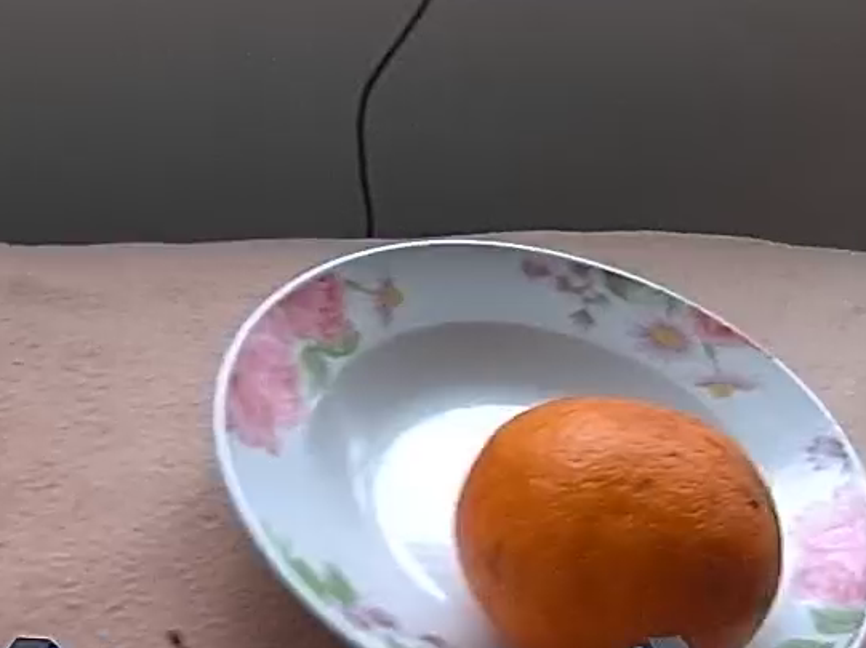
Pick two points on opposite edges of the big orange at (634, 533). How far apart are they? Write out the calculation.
Physical size ≈ 6.7 cm
Opposite edges: (459, 555), (776, 516)
Size in pixels = sqrt((776 - 459)^2 + (555 - 516)^2) = 319 px
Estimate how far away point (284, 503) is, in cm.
22.3
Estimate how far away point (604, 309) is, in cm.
30.8
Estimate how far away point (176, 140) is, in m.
0.468
